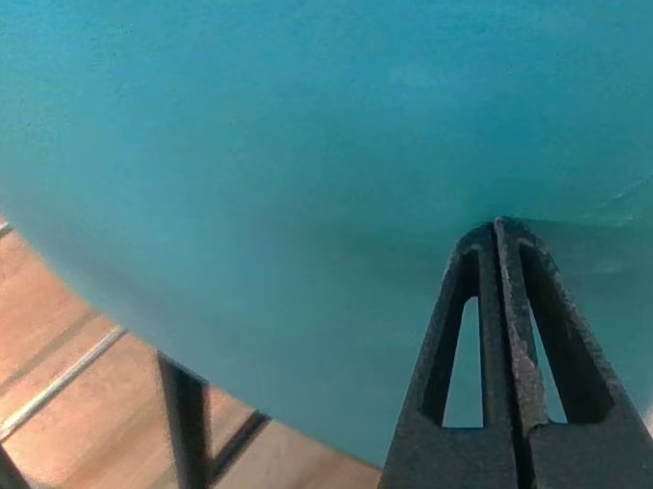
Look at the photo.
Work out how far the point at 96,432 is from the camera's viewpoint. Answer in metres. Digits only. 0.941
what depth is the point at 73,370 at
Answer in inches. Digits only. 40.2
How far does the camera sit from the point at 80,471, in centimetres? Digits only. 90.7
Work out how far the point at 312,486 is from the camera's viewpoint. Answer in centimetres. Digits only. 82.9
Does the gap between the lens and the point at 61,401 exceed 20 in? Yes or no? Yes
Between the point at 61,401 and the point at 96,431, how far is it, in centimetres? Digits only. 8.9
